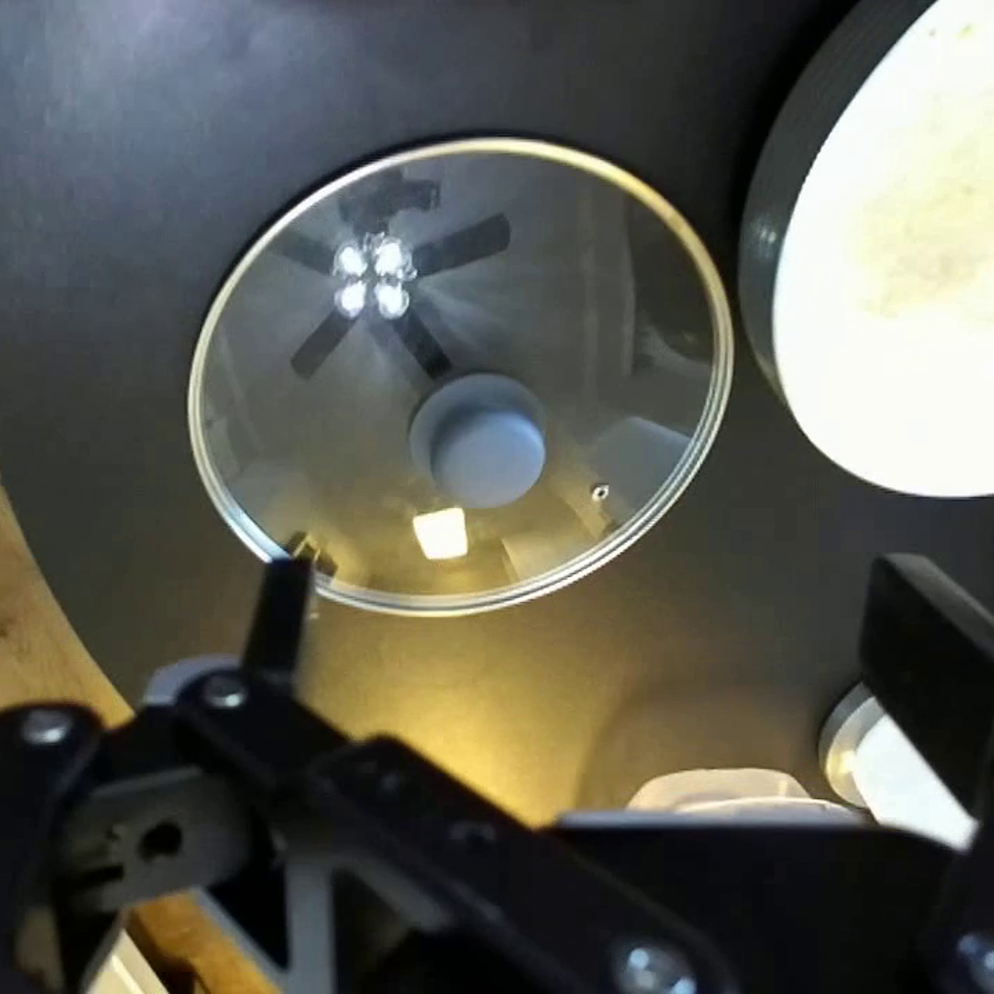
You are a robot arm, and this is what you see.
(1) What's the lid at [463, 363]'s width? A rough figure will do. Tell me briefly.
Solution: Around 10 inches across.
(2) How far off is the lid at [463, 363] from whoever took this picture? A rough figure will do. Answer in a sentence.
Solution: The lid at [463, 363] sits about 19 inches away.
